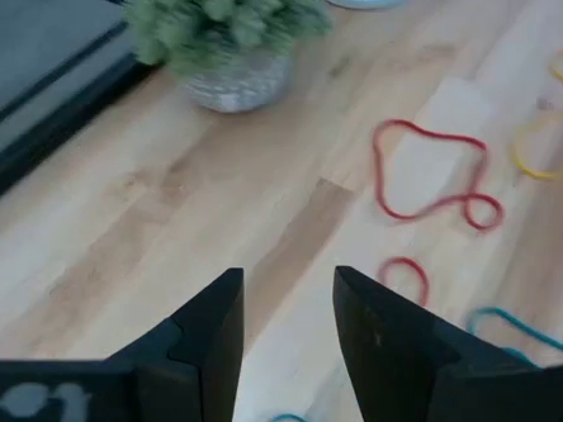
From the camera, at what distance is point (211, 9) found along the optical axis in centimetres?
24.1

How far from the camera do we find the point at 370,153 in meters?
0.306

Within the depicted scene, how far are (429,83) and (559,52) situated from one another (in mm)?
116

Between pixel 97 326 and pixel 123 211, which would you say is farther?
pixel 123 211

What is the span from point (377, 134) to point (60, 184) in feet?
0.805

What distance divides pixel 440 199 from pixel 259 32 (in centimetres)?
15.9

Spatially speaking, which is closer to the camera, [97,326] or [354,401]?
[354,401]

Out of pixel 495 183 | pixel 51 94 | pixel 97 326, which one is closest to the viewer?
pixel 97 326

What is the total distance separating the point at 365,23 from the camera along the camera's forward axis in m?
0.396

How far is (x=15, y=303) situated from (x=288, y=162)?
0.678ft

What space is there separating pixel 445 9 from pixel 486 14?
3.6cm

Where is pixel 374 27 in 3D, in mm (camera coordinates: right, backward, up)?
(87, -392, 173)

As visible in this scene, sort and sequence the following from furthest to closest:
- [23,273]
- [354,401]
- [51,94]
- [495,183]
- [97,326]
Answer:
[51,94]
[495,183]
[23,273]
[97,326]
[354,401]

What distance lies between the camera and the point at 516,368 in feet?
0.191

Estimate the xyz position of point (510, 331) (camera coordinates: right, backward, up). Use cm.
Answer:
(12.4, -23.0, -6.6)

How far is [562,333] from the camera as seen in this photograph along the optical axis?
0.751 ft

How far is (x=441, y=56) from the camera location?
1.192 feet

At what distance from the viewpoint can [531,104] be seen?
325 mm

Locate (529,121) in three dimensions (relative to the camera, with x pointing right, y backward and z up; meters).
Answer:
(0.184, -0.316, 0.067)

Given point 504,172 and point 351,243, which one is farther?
point 504,172

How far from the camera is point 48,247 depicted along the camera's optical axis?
274 mm

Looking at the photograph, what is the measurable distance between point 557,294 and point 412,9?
11.57 inches

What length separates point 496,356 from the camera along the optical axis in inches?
2.49
